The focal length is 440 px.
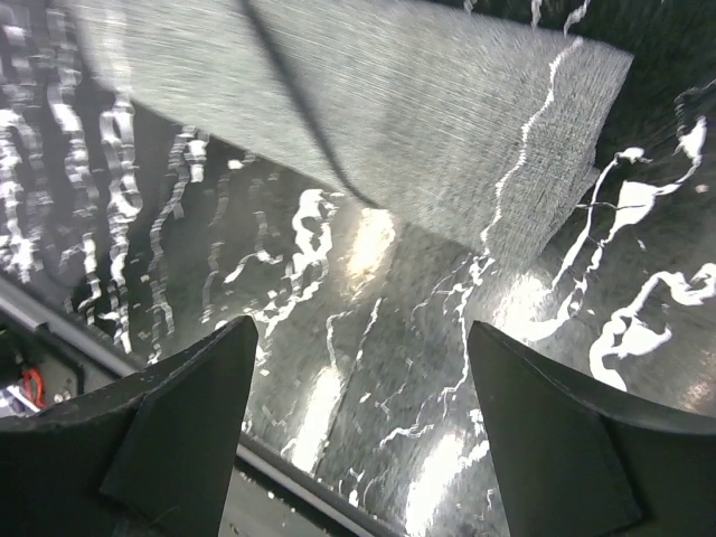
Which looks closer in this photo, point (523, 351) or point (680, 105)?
point (523, 351)

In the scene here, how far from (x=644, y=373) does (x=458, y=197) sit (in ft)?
0.390

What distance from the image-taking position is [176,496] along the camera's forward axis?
0.293ft

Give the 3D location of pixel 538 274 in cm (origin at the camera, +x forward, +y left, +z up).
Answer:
(20.7, -8.3, -0.1)

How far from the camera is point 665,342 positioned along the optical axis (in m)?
0.192

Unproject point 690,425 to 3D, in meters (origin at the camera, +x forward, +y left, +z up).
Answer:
(0.062, -0.047, -0.022)

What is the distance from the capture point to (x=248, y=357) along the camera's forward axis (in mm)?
145

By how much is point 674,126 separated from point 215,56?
20.7cm

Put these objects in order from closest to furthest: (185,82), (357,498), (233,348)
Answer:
(233,348)
(185,82)
(357,498)

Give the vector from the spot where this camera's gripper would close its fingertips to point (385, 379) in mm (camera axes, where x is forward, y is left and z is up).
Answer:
(115, -16, -45)

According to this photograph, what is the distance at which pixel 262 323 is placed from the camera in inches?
11.58

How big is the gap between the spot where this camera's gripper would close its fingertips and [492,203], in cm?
8.0

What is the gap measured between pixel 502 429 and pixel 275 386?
221 millimetres

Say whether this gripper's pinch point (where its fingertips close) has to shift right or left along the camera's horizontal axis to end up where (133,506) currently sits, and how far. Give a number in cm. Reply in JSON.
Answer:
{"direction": "left", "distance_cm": 3.7}

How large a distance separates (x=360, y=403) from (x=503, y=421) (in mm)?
177

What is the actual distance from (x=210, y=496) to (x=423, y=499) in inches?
8.16

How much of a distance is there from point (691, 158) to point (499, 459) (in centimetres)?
14.2

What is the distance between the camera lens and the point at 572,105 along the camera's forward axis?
0.157m

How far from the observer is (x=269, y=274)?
0.915 feet

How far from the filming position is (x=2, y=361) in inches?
16.42

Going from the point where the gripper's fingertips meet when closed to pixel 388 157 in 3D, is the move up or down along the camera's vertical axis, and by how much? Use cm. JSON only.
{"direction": "up", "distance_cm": 7.2}

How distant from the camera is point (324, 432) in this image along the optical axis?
0.299 m

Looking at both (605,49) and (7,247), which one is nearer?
(605,49)

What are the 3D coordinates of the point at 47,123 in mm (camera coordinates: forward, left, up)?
(330, 240, 114)

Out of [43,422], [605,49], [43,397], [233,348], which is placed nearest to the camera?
[43,422]

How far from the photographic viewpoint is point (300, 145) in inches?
8.27

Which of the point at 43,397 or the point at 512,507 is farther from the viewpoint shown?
the point at 43,397
